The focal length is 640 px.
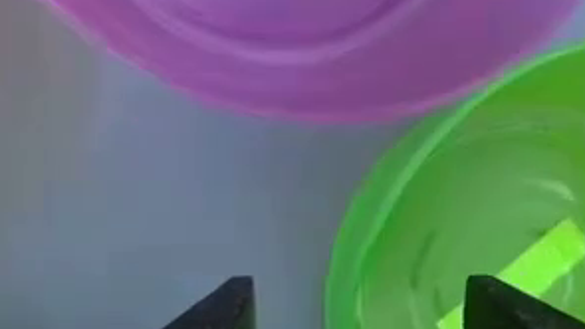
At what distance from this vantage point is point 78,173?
118 millimetres

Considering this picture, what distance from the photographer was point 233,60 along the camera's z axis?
126 millimetres

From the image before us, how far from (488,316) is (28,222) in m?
0.081

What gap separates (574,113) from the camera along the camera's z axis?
0.139 m

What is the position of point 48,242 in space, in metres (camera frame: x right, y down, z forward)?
(-0.045, 0.014, 0.118)

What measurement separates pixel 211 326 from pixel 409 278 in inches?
2.43

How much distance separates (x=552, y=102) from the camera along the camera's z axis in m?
0.137

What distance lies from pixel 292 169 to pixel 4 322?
0.198ft

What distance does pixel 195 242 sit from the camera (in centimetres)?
12.3

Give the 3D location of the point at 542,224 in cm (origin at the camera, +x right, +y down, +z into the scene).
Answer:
(5.6, 1.4, 14.2)

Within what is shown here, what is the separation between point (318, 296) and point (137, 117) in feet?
0.163

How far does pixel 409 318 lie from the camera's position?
13.6 centimetres

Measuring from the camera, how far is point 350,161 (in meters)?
0.129

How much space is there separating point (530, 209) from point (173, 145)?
0.079 meters

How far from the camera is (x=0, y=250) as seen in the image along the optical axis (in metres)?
0.116

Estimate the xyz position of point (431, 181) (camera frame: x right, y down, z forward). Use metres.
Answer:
(0.029, 0.004, 0.136)

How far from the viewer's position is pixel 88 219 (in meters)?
0.119

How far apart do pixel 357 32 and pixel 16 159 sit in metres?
0.070
